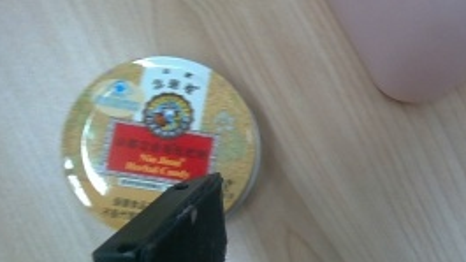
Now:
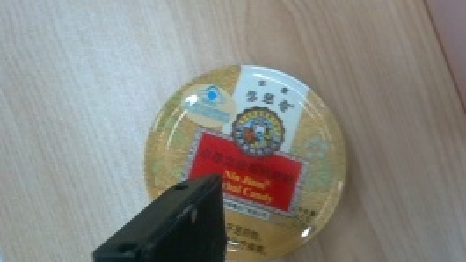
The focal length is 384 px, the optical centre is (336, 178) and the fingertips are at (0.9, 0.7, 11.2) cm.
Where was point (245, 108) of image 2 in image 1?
[153, 95]
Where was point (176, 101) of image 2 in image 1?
[86, 97]
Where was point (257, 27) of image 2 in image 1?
[165, 28]
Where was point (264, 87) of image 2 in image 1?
[168, 74]
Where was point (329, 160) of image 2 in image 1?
[239, 132]
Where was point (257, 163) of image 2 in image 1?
[170, 144]
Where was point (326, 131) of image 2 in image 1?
[231, 105]
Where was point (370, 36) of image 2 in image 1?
[271, 22]
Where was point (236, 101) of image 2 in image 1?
[143, 90]
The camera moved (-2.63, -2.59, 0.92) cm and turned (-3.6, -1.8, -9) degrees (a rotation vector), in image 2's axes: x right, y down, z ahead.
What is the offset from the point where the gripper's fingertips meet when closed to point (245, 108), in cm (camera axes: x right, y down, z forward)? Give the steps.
In image 1: (153, 95)
Lens distortion: small
With the camera's turn undone = (153, 95) rotated by (3.6, 1.8, 9) degrees = (182, 44)
Parallax in y = 44 - 108 = -64 px
Pixels from centre = 44 - 178 = -134 px
Depth = (focal length · move down - pixels from centre · move ahead) / parallax = (384 · (-2.59) - (-134) · 0.92) / (-64) = (-994.56 - (-123.28)) / (-64) = -871.28 / (-64) = 13.6 cm
Right of the camera = (x - centre x) · depth / focal length = (245 - 336) · 13.6 / 384 = -3.2 cm
Down from the camera = (y - centre y) · depth / focal length = (108 - 178) · 13.6 / 384 = -2.5 cm
Offset = (right, down, depth) - fingertips = (-3.2, -2.5, 13.6) - (0.9, 0.7, 11.2) = (-4.1, -3.2, 2.4) cm
Between the fingers? no
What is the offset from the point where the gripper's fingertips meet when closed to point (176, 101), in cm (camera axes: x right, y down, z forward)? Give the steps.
In image 1: (86, 97)
Lens distortion: small
With the camera's turn undone = (86, 97) rotated by (3.6, 1.8, 9) degrees = (116, 36)
Parallax in y = 36 - 101 = -65 px
Pixels from centre = 36 - 178 = -142 px
Depth = (focal length · move down - pixels from centre · move ahead) / parallax = (384 · (-2.59) - (-142) · 0.92) / (-65) = (-994.56 - (-130.64)) / (-65) = -863.92 / (-65) = 13.3 cm
Right of the camera = (x - centre x) · depth / focal length = (176 - 336) · 13.3 / 384 = -5.5 cm
Down from the camera = (y - centre y) · depth / focal length = (101 - 178) · 13.3 / 384 = -2.7 cm
Offset = (right, down, depth) - fingertips = (-5.5, -2.7, 13.3) - (0.9, 0.7, 11.2) = (-6.4, -3.4, 2.1) cm
Between the fingers? no
